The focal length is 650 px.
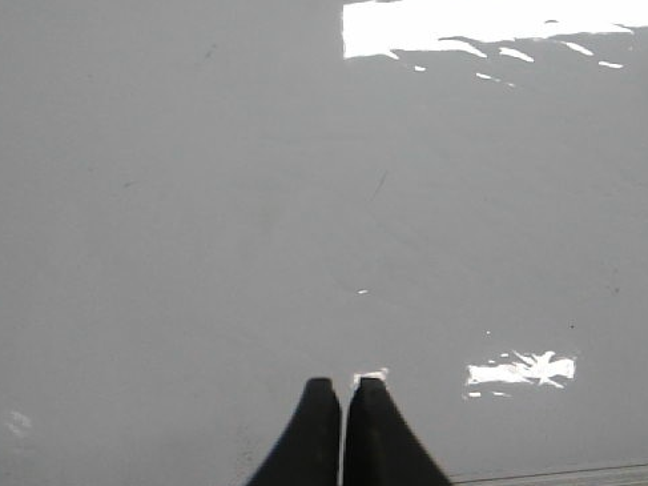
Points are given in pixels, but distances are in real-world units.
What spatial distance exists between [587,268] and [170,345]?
7.06 inches

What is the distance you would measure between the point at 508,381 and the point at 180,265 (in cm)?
14.5

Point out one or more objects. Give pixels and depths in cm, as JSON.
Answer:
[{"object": "board", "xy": [249, 184], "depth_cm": 29.0}]

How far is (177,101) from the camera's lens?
0.983 ft

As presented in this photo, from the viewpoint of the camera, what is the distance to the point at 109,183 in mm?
291

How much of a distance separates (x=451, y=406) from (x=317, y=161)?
120 mm

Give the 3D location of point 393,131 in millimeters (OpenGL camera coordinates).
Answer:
(32, 51, -298)

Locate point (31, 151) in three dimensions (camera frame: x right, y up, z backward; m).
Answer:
(-0.129, 0.040, -0.295)

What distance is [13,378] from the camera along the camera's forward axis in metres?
0.267

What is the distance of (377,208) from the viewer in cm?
28.8

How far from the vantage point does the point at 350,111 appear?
0.300 metres

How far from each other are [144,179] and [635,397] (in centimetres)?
22.6

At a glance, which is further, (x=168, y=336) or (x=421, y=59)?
(x=421, y=59)

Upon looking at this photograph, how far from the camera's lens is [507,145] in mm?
297

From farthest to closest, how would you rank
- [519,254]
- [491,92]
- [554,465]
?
1. [491,92]
2. [519,254]
3. [554,465]

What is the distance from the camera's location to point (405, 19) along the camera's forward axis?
0.313m

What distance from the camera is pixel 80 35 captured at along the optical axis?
1.011ft

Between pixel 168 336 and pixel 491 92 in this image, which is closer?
pixel 168 336
